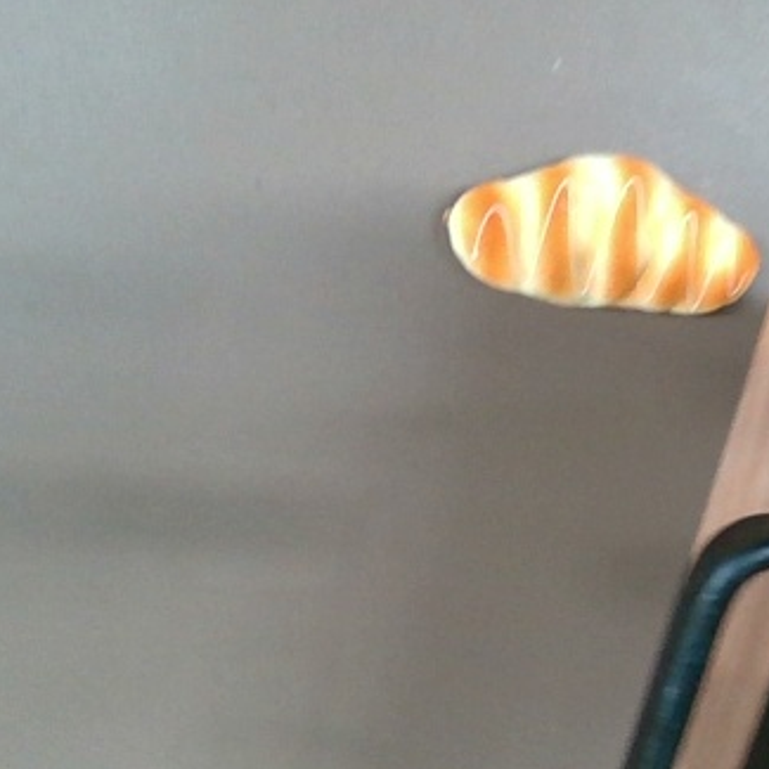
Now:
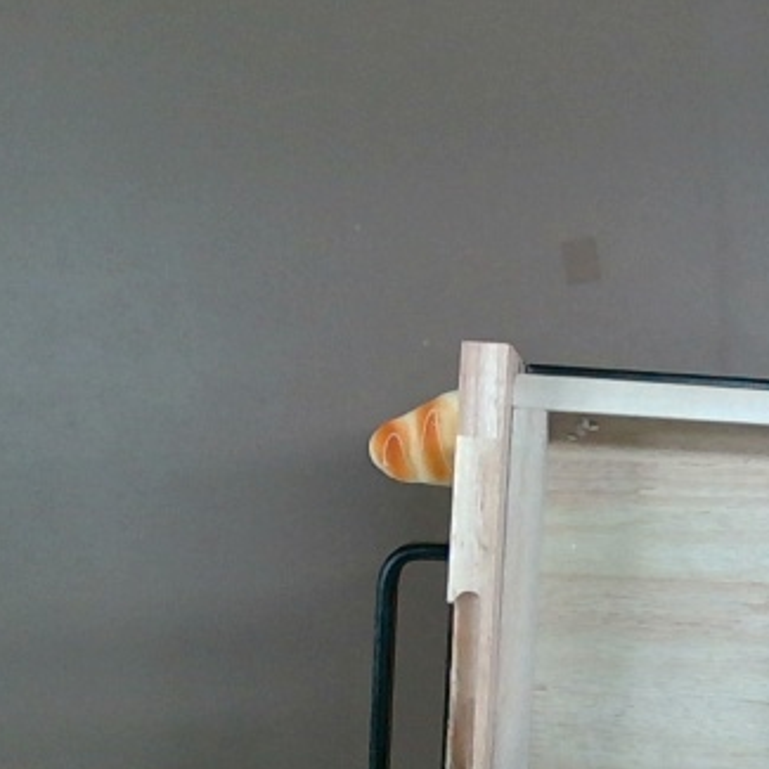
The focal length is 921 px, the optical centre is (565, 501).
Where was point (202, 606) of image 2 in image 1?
[137, 420]
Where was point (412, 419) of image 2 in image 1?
[532, 190]
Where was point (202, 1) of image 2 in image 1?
out of view
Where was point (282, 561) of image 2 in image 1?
[275, 372]
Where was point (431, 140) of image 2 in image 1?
out of view
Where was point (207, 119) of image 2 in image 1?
out of view
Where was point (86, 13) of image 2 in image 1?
out of view
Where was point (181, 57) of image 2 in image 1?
out of view
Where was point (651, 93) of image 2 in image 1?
out of view
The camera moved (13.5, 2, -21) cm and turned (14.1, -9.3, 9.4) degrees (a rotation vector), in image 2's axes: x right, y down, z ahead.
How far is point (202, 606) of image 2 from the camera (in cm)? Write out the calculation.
Match in image 1: (137, 420)
Lens distortion: small
Corrected for the turn = (137, 420) rotated by (-14.1, 9.3, -9.4) degrees = (313, 702)
Disparity in x = 313 - 202 = 111 px
Pixels from centre = 313 - 565 = -252 px
Depth = (focal length × move right - pixels from centre × move ahead) / disparity = (921 × 13.5 - (-252) × (-21)) / 111 = (12433.5 - 5292) / 111 = 7141.5 / 111 = 64.3 cm
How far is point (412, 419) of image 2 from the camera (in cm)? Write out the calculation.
Match in image 1: (532, 190)
Lens distortion: small
Corrected for the turn = (532, 190) rotated by (-14.1, 9.3, -9.4) degrees = (650, 423)
Disparity in x = 650 - 412 = 238 px
Pixels from centre = 650 - 565 = 85 px
Depth = (focal length × move right - pixels from centre × move ahead) / disparity = (921 × 13.5 - 85 × (-21)) / 238 = (12433.5 - (-1785)) / 238 = 14218.5 / 238 = 59.7 cm
